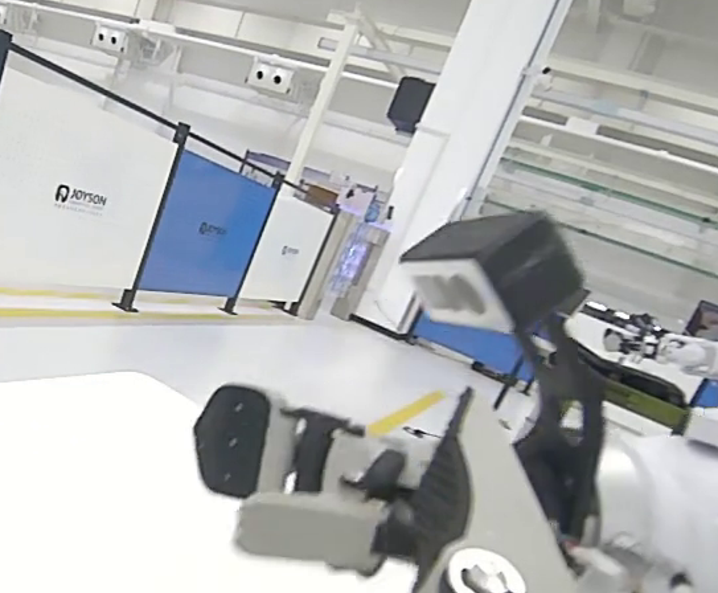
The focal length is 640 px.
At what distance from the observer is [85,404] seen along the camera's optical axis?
2.192 feet

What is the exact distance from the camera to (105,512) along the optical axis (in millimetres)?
484

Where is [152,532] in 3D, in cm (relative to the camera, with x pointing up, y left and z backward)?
(-19.7, 16.5, -49.4)

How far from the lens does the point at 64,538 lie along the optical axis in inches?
16.73

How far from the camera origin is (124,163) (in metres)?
3.27

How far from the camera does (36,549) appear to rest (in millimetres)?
394

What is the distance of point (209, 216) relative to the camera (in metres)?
4.23

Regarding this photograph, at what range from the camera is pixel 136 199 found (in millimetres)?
3480

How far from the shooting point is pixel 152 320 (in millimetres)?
3585

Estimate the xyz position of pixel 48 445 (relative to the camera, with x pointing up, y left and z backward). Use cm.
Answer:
(-13.9, 28.6, -54.2)

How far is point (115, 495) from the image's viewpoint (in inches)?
20.34

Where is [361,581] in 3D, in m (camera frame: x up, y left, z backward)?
(-0.264, -0.008, -0.592)
